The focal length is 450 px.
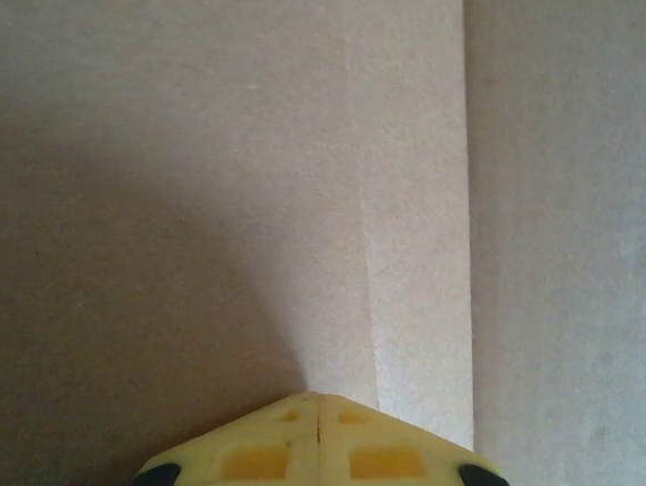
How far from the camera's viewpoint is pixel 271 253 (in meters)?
0.087

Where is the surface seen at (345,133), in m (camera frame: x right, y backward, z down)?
(0.005, -0.098, -0.024)

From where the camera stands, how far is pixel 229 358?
0.083 meters

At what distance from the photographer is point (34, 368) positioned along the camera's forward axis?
0.196 feet

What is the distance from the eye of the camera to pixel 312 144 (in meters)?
0.092

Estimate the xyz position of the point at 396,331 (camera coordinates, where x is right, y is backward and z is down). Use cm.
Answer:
(2.0, -11.9, 2.4)

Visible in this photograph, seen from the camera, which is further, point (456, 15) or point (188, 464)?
point (456, 15)

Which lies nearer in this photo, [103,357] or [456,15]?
[103,357]

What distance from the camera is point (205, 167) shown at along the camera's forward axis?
0.247 feet

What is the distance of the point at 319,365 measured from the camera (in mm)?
100

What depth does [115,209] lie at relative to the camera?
6.5 centimetres

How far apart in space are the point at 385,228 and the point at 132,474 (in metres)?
0.075

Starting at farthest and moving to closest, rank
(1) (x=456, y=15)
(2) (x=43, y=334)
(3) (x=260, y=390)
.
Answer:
(1) (x=456, y=15) > (3) (x=260, y=390) > (2) (x=43, y=334)

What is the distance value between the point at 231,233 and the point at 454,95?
0.081m

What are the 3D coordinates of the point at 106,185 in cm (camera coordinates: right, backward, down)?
(-3.2, -6.4, -0.8)

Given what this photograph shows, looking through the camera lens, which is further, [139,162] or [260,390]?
[260,390]

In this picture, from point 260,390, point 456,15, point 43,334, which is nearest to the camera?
point 43,334

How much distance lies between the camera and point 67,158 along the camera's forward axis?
0.060 metres

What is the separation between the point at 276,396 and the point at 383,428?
0.027 m

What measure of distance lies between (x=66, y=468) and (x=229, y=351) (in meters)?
0.031

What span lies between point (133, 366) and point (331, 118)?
2.43 inches

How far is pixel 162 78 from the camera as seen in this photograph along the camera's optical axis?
68 millimetres
